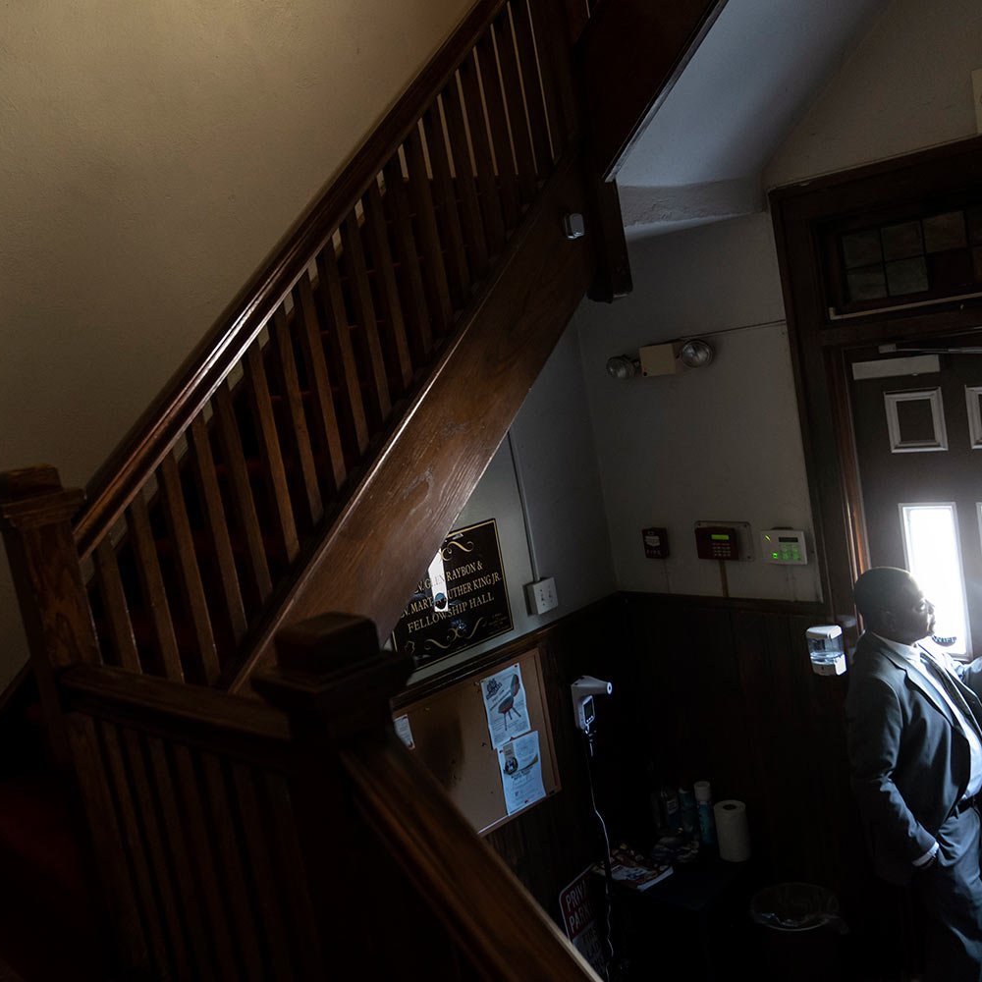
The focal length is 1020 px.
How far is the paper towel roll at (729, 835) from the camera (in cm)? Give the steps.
Opposite edges: (729, 799), (735, 863)
Real size ≈ 28.8 cm
Apparent size = √((735 − 729)² + (863 − 799)²) = 64 px
Distance = focal length × real size / apparent size = 1020 × 28.8 / 64 = 459.0 cm
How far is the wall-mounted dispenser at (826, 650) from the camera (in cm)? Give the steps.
Opposite edges: (826, 624), (825, 676)
Real size ≈ 21.2 cm
Apparent size = √((826 − 825)² + (676 − 624)²) = 52 px
Distance = focal length × real size / apparent size = 1020 × 21.2 / 52 = 415.8 cm
